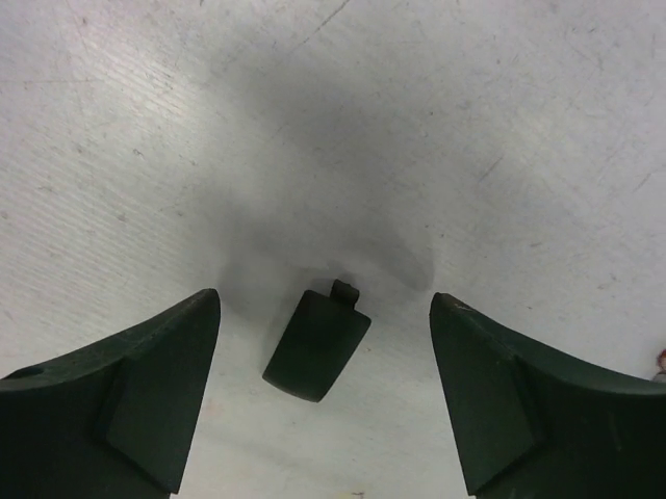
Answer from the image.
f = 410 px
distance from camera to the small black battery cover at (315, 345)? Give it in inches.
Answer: 6.1 inches
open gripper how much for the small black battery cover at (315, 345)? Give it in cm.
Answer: 2.7 centimeters
